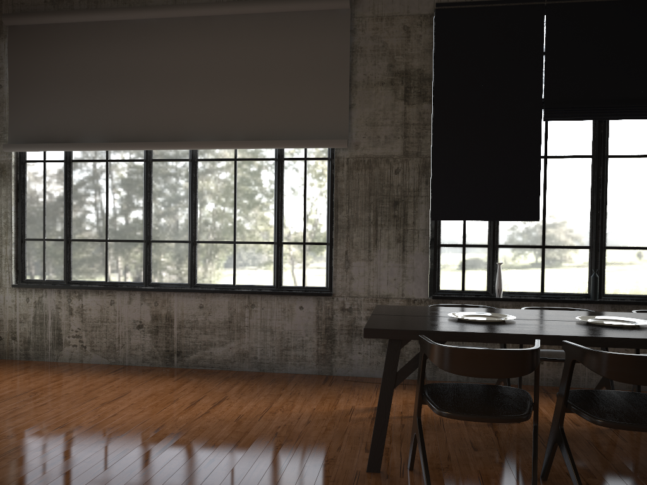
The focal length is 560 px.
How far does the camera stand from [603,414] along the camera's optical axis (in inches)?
133

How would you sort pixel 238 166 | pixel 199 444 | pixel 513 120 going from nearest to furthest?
1. pixel 199 444
2. pixel 513 120
3. pixel 238 166

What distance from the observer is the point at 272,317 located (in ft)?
22.6

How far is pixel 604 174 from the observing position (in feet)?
20.8

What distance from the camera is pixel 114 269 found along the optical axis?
7.29m

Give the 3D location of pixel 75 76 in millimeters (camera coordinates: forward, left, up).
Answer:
(7156, 3169, 2350)

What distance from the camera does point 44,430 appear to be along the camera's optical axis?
465 cm

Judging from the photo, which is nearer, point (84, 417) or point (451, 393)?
point (451, 393)

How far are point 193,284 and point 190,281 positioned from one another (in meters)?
0.05

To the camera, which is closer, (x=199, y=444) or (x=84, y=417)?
(x=199, y=444)

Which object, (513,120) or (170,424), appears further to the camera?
(513,120)

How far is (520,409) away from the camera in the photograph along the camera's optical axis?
3.45m

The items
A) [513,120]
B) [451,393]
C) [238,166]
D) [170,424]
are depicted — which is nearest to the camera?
[451,393]

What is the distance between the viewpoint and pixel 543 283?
21.3 ft

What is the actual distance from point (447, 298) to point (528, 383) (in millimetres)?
1347

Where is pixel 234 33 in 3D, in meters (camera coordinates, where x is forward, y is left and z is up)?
(6.81, 1.09, 2.77)

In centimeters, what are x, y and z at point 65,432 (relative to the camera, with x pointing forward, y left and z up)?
(460, 212, -142)

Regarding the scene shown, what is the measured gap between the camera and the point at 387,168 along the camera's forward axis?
6631 millimetres

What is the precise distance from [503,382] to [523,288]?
166 cm

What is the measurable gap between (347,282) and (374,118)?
6.50 ft

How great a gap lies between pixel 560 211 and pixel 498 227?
28.0 inches

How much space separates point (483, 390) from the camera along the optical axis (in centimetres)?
381

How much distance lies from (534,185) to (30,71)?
21.2 feet
